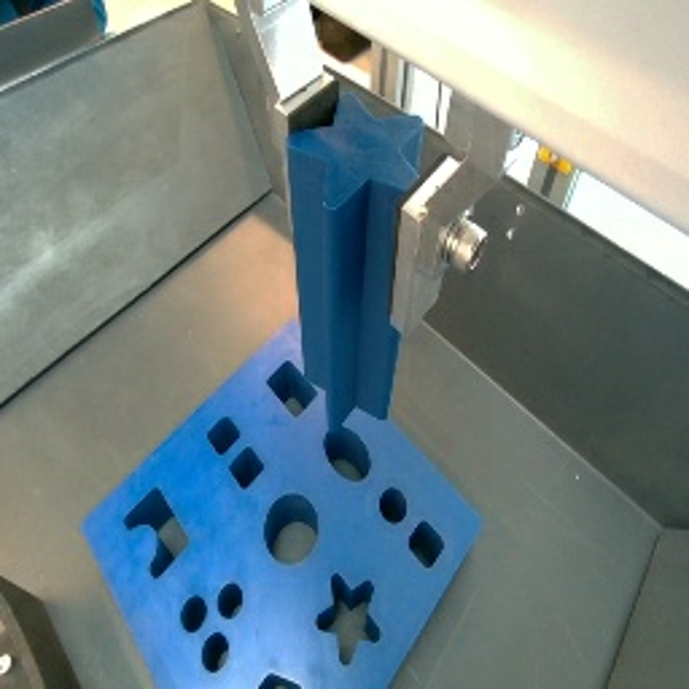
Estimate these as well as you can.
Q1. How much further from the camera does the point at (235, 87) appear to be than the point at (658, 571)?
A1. 217 millimetres.

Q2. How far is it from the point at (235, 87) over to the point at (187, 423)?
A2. 369 millimetres.

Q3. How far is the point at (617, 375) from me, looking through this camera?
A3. 349 millimetres.

